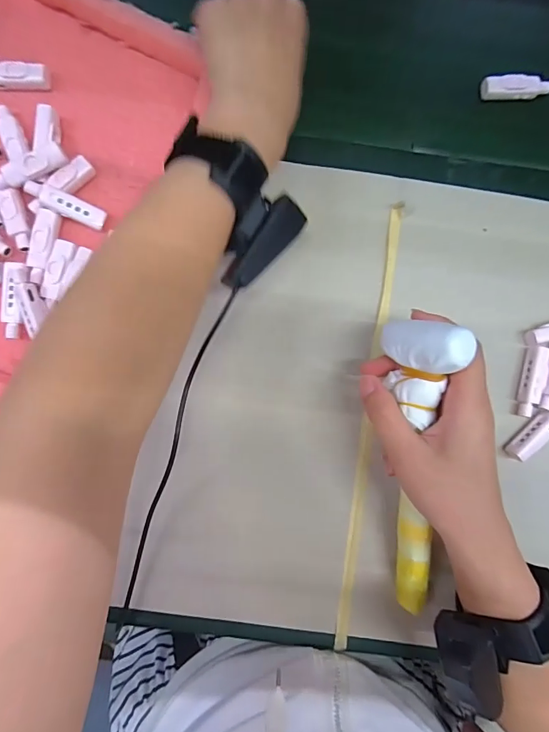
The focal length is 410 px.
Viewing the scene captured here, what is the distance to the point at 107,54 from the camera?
333 millimetres

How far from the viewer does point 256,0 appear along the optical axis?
264mm

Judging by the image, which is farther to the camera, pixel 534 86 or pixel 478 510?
pixel 534 86

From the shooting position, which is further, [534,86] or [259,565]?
[534,86]

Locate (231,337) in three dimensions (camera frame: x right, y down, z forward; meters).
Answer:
(-0.035, -0.023, 0.328)

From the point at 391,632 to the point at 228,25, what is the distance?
17.43 inches

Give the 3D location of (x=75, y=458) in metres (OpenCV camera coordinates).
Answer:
(-0.081, 0.038, 0.167)

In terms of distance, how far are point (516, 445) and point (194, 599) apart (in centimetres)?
27.5

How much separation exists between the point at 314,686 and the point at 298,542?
0.303 feet

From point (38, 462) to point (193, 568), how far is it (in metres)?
0.20

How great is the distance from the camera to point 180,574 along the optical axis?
311 millimetres

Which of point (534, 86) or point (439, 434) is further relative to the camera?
point (534, 86)

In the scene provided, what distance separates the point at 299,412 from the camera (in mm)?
331

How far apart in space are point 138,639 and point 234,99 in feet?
1.54

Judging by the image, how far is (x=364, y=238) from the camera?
338 millimetres

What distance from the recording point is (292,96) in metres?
0.27

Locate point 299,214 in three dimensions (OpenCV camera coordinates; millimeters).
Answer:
(18, -106, 288)

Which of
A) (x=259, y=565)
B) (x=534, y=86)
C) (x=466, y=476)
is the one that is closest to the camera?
(x=466, y=476)

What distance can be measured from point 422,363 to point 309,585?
0.644 ft

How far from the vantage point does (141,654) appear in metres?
0.40

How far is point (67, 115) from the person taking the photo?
1.077 ft

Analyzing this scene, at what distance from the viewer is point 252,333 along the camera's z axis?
1.082 feet

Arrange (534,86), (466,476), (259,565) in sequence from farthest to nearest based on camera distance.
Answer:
(534,86)
(259,565)
(466,476)
